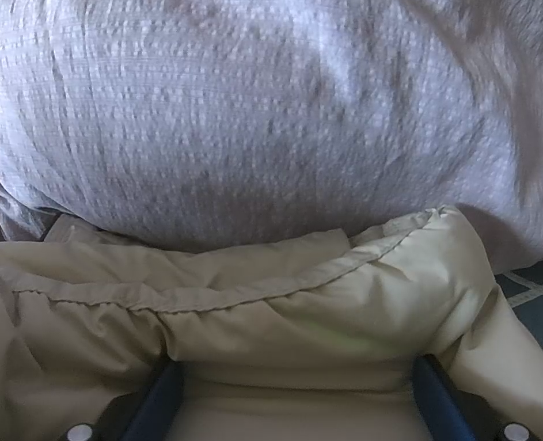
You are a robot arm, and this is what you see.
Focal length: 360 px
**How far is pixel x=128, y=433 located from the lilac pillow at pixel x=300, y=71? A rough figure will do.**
11 cm

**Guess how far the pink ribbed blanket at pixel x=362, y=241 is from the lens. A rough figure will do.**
not in this picture

